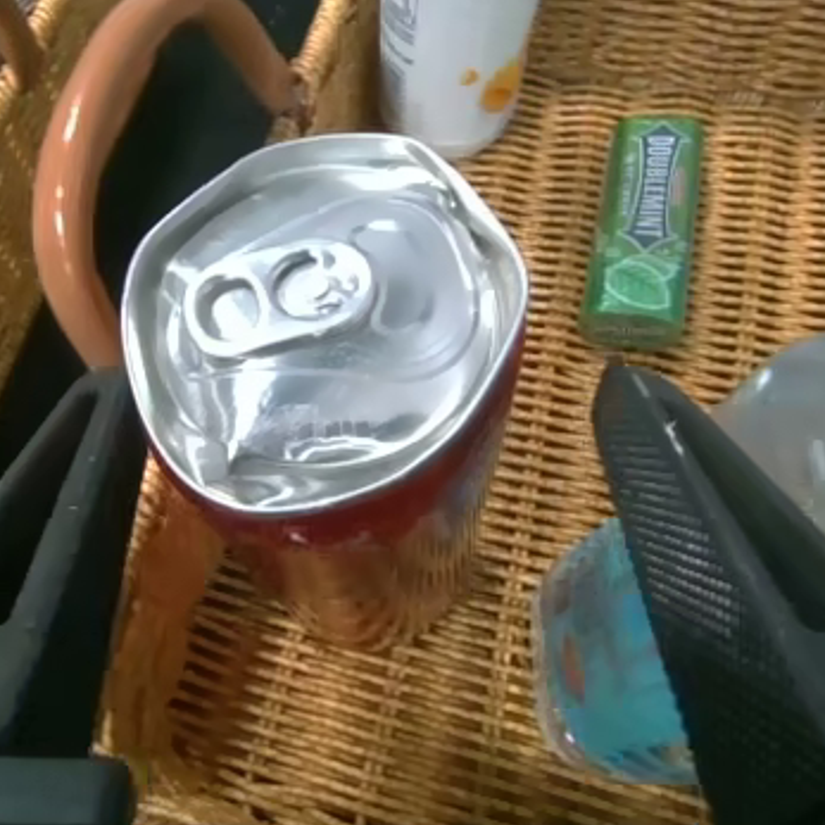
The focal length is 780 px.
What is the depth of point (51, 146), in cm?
16.3
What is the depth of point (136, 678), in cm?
19.4
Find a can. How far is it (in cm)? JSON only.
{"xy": [452, 24], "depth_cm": 23.8}
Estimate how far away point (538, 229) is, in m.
0.283
